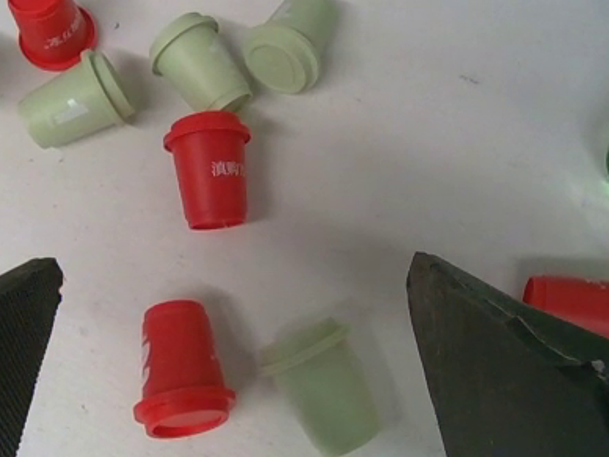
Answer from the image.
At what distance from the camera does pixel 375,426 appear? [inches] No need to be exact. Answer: 9 in
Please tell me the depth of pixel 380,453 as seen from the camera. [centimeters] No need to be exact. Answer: 24 cm
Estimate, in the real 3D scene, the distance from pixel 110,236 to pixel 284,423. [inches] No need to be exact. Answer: 4 in
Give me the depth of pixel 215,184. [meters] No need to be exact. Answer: 0.24 m
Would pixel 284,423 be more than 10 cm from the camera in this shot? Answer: Yes
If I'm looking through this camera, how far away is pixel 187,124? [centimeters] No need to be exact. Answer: 24 cm
